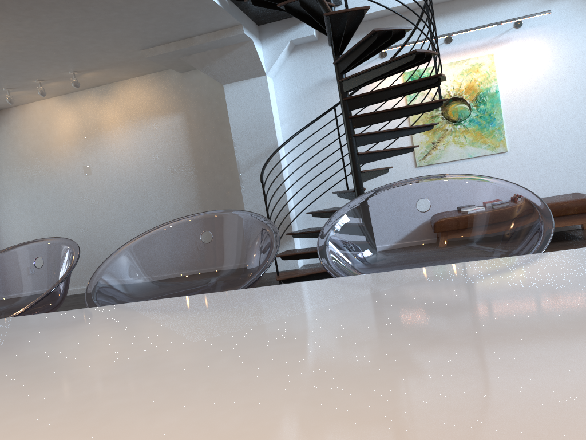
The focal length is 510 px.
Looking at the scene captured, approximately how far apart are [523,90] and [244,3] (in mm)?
3457

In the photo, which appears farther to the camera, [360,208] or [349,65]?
[349,65]

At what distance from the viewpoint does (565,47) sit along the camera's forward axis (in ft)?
19.6

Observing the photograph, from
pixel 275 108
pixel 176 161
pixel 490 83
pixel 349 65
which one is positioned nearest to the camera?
pixel 349 65

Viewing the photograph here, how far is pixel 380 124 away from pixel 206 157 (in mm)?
2448

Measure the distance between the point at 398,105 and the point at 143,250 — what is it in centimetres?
549

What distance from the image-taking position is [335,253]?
124 centimetres

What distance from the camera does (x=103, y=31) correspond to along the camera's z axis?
209 inches

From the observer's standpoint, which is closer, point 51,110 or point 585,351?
point 585,351

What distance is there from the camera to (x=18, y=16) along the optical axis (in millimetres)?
4592

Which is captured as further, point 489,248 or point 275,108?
point 275,108

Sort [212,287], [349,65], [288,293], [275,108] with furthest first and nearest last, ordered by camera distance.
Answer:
[275,108]
[349,65]
[212,287]
[288,293]

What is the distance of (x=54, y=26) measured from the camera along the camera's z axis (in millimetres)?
4947

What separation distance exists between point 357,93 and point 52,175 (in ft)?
15.6

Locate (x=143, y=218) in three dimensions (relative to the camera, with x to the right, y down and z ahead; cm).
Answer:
(-220, -2, 746)

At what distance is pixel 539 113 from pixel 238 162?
379cm

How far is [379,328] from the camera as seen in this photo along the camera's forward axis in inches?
23.7

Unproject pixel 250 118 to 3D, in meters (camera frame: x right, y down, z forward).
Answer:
(-0.56, -1.33, 6.63)

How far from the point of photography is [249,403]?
45 cm

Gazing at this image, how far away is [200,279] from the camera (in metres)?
1.53

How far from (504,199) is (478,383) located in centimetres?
94

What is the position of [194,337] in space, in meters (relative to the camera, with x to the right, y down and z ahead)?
(-0.14, 0.16, 0.71)

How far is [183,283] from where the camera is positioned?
153 cm
